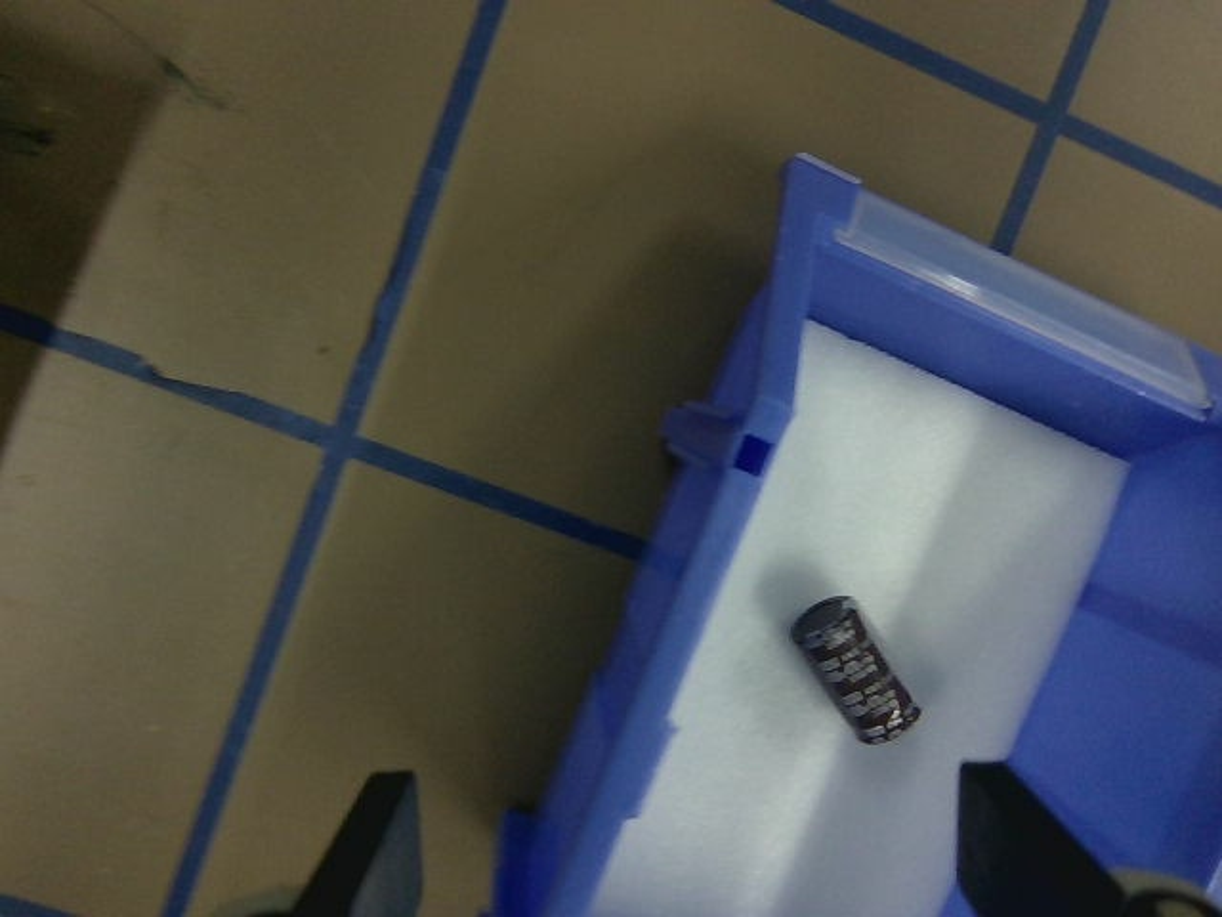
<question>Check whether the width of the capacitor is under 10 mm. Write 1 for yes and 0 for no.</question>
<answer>0</answer>
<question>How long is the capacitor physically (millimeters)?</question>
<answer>It comes to about 66 mm.</answer>
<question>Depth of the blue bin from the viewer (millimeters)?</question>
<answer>Its depth is about 257 mm.</answer>
